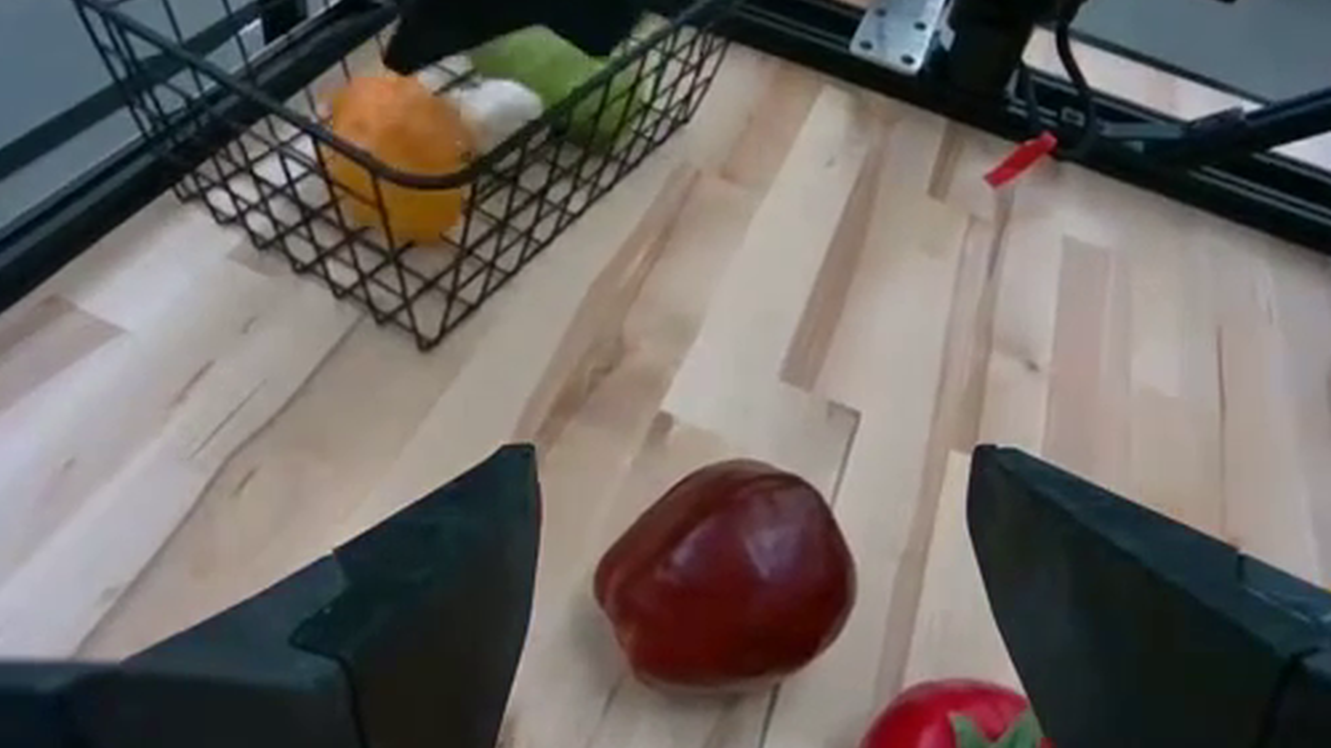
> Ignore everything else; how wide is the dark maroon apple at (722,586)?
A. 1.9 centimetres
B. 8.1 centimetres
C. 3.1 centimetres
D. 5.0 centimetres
B
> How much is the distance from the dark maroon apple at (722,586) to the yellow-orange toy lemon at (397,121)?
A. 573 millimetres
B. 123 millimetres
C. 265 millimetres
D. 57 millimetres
C
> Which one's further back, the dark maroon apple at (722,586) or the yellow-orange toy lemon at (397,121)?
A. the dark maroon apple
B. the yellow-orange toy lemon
B
